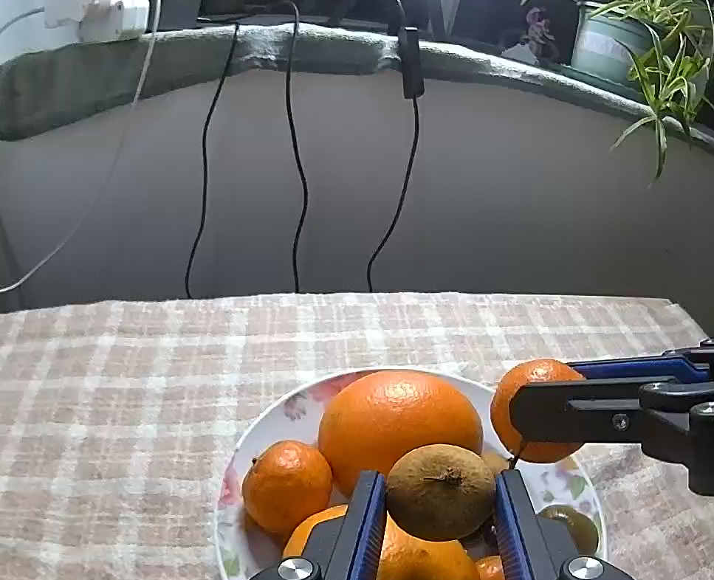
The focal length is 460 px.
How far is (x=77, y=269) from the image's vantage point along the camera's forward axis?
0.46 m

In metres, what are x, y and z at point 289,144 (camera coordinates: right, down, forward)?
(-0.068, -0.141, 0.421)

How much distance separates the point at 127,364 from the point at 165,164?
0.22 meters

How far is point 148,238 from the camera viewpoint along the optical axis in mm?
452

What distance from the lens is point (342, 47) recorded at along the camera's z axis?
1.244ft

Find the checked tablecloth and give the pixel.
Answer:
(43, 430)

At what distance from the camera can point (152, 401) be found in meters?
0.26

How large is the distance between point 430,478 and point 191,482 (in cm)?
15.9

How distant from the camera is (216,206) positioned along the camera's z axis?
1.460 feet

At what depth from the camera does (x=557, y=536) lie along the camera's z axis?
0.08 m

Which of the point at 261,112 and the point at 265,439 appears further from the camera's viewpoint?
the point at 261,112

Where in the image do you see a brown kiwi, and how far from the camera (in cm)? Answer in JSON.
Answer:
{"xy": [442, 493], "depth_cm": 10.3}

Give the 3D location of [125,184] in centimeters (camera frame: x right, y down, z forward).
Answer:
(-23.9, -11.5, 41.7)

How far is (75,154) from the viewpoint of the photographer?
15.34 inches

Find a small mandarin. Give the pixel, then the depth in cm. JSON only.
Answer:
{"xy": [287, 485], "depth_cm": 16.1}

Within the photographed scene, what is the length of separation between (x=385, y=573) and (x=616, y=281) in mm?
579

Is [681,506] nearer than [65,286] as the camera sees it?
Yes

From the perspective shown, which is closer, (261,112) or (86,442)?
(86,442)

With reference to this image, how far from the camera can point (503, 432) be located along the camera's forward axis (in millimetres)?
139

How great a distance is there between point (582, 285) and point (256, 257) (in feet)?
1.36
